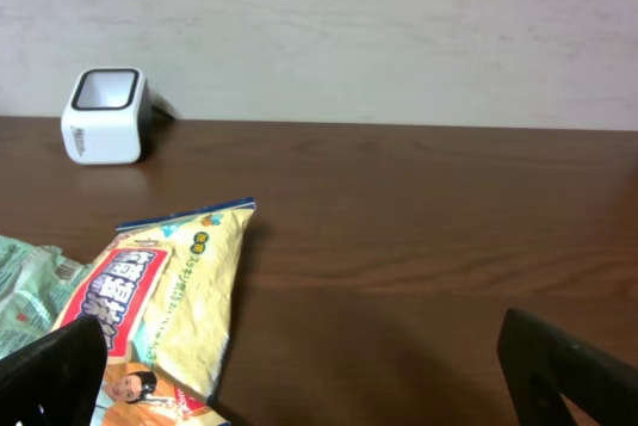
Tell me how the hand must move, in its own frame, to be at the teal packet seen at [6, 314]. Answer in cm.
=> Left: 18.1 cm, down: 8.7 cm, forward: 11.7 cm
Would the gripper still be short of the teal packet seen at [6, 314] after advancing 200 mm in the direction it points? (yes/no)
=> No
